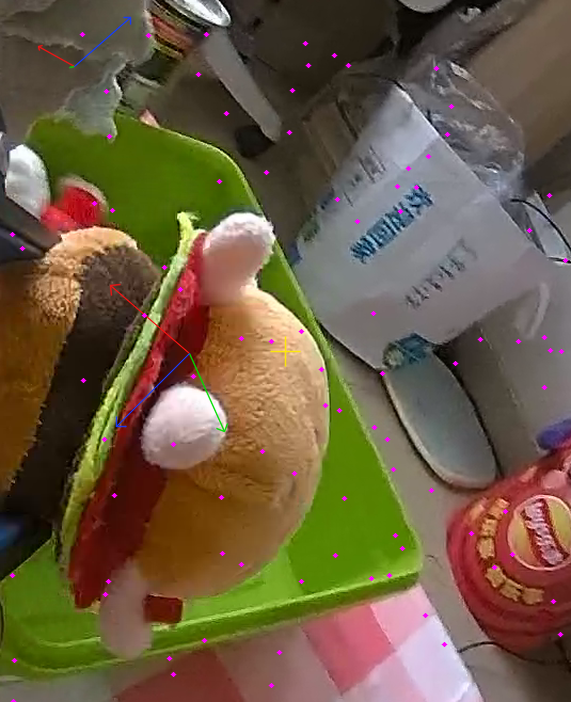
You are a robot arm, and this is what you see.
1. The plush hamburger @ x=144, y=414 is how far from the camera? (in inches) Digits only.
4.2
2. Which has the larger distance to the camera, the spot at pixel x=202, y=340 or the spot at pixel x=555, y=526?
spot at pixel x=555, y=526
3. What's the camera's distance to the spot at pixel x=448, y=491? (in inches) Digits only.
46.8
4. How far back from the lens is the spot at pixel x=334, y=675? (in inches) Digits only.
13.8
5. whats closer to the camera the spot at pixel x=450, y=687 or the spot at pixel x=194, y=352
spot at pixel x=194, y=352
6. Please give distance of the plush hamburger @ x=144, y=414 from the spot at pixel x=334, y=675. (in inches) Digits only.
11.2
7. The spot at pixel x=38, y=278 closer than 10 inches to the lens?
yes
